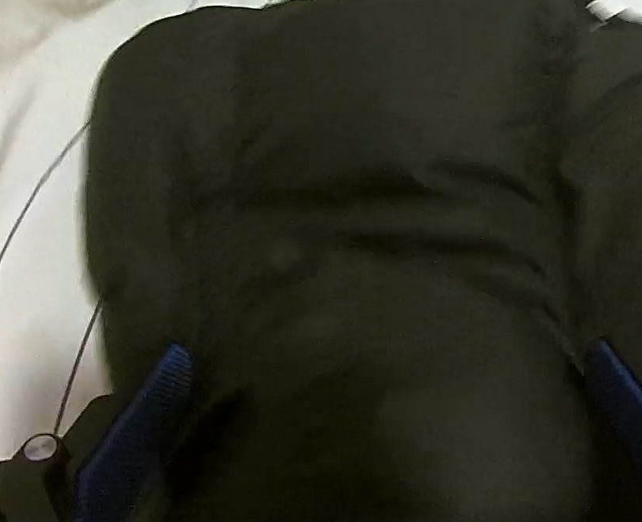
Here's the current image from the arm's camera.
The spot at <89, 351> is how far from the camera? Report lengths in inches.
6.0 in
The spot at <417, 343> is how far from the camera? Report lengths in inches.
4.5 in
The spot at <432, 376> is how far from the camera? Report lengths in inches.
4.3 in
The spot at <252, 4> is how far from the camera? Report lengths in inches.
11.1 in
The spot at <521, 398> is how far from the camera? Report lengths in inches.
4.1 in
